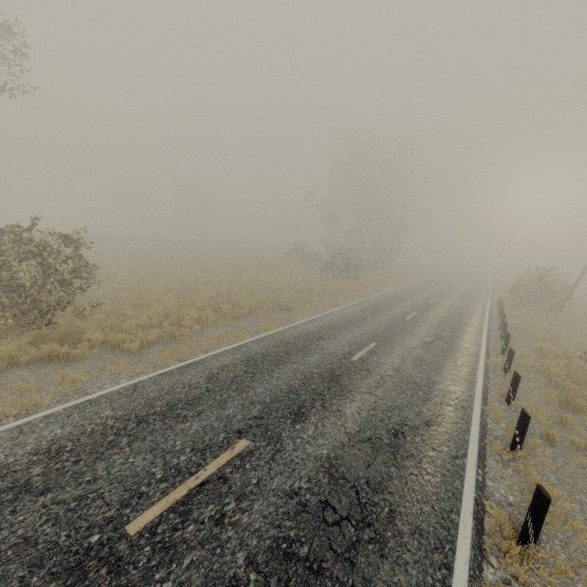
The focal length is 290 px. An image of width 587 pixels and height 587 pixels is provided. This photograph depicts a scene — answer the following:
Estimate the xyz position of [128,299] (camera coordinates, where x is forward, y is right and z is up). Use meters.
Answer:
(14.51, -8.14, -0.29)

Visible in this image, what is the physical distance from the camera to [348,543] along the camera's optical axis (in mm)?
3990

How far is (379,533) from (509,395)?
22.1ft

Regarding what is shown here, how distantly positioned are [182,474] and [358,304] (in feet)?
50.6

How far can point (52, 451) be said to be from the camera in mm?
4906

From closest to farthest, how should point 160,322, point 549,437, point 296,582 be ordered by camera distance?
point 296,582 < point 549,437 < point 160,322

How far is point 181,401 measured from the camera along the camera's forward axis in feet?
21.7

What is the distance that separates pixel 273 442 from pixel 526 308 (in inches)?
1038

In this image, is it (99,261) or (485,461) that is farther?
(99,261)

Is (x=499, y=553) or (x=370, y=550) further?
(x=499, y=553)

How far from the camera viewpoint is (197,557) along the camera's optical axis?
3.58 meters

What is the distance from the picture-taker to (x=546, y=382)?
34.4 ft

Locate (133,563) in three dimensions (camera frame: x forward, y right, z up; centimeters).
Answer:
(343, -187, -316)

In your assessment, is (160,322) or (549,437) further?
(160,322)

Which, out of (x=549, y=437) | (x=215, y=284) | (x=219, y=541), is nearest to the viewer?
(x=219, y=541)

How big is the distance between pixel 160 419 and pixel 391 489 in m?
4.52

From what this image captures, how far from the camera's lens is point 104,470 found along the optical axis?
15.1 feet

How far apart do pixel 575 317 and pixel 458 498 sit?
24.6 meters

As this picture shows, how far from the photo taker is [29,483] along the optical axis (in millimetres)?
4281

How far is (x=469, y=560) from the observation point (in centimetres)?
403

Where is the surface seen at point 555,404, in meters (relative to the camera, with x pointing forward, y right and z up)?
(8.98, 8.02, -3.41)
